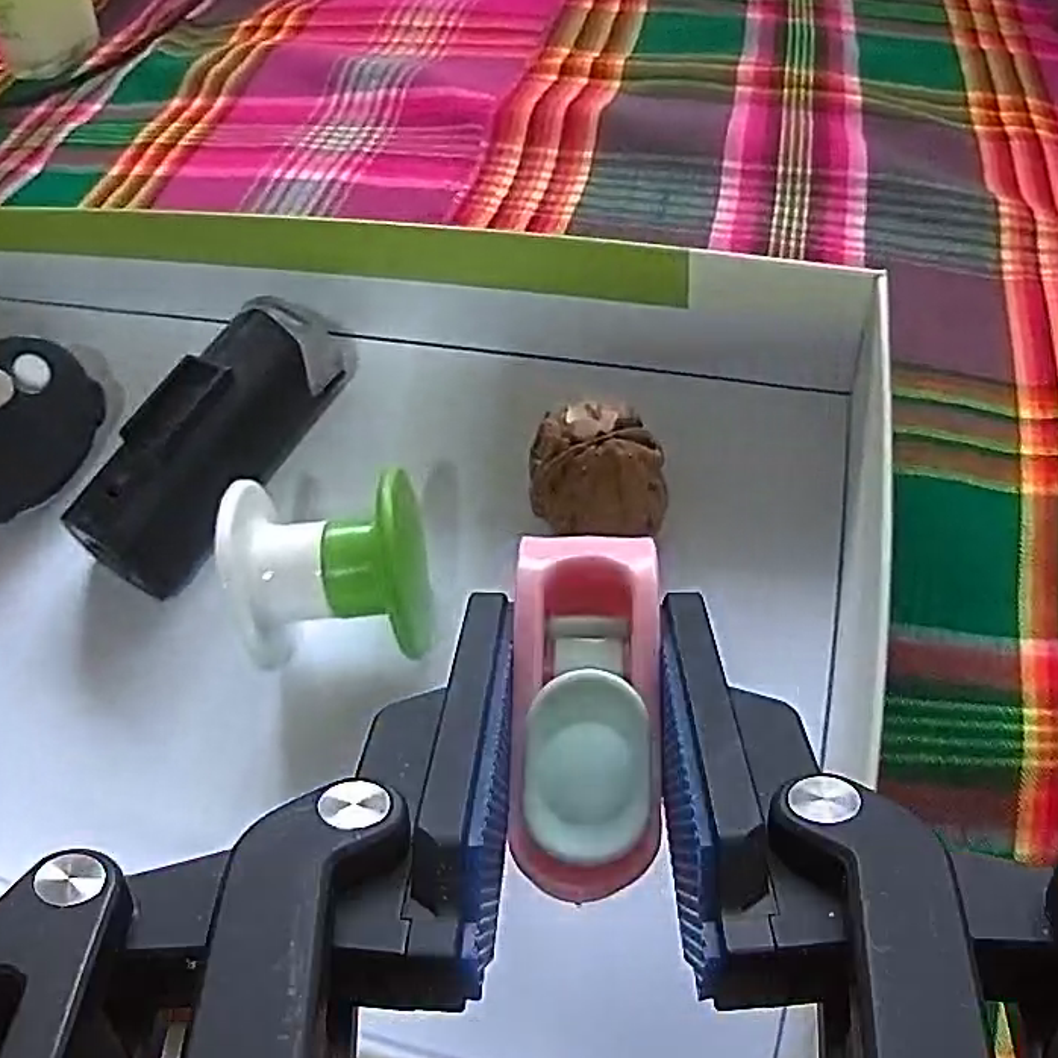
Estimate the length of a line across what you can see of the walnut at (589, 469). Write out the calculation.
Actual size ≈ 2.3 cm
Endpoints: (529, 469), (663, 469)
Apparent size = 663 − 529 = 134 px
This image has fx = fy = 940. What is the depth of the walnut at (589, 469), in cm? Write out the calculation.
Distance from the camera = focal length × actual size / apparent size = 940 × 2.3 / 134 = 16.1 cm
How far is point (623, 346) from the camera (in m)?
0.20
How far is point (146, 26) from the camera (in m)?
0.35
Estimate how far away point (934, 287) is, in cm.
21.3
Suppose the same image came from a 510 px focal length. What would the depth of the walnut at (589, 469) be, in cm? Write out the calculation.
Distance from the camera = focal length × actual size / apparent size = 510 × 2.3 / 134 = 8.8 cm
